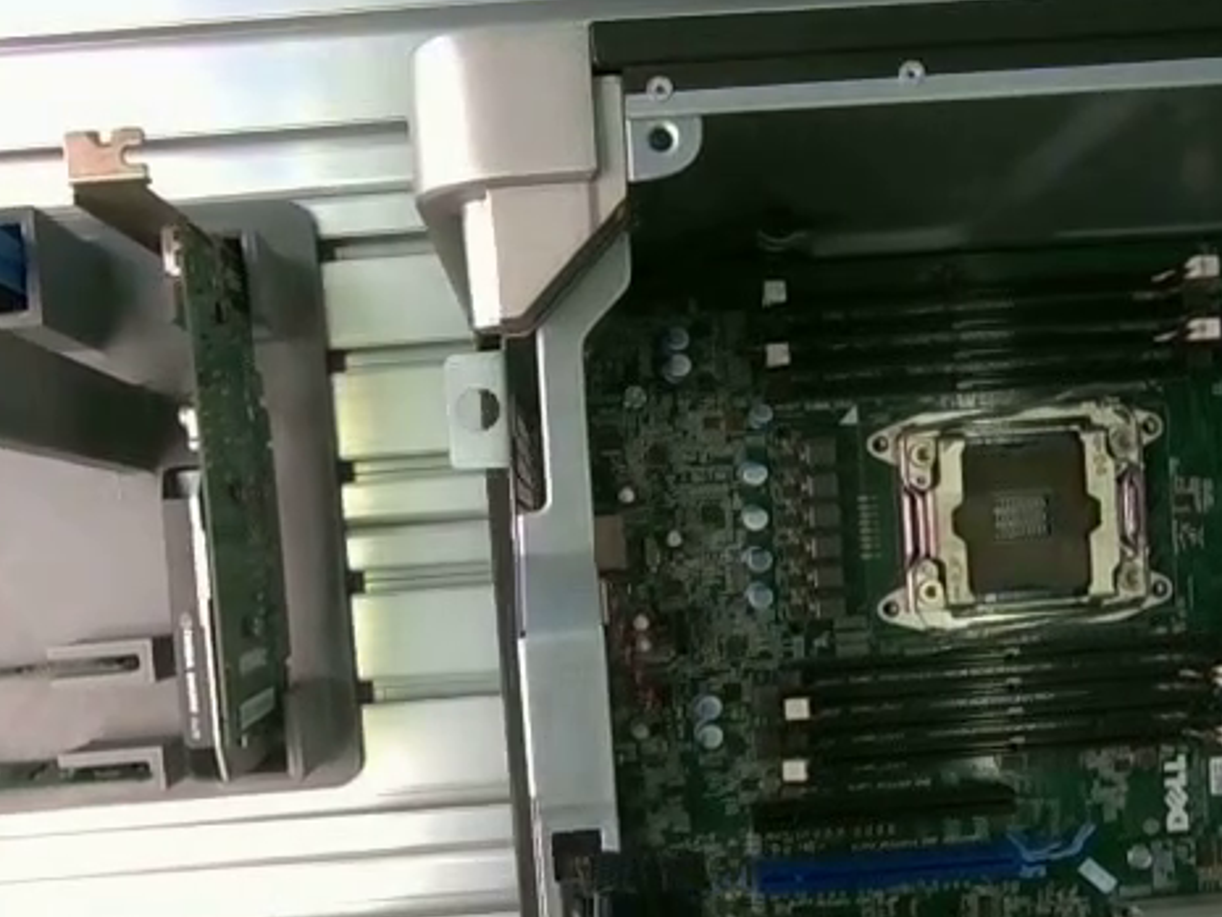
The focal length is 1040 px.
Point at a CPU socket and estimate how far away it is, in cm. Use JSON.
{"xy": [1023, 516], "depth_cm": 35.2}
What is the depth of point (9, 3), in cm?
36.7
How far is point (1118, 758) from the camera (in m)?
0.357
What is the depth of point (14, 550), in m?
0.360
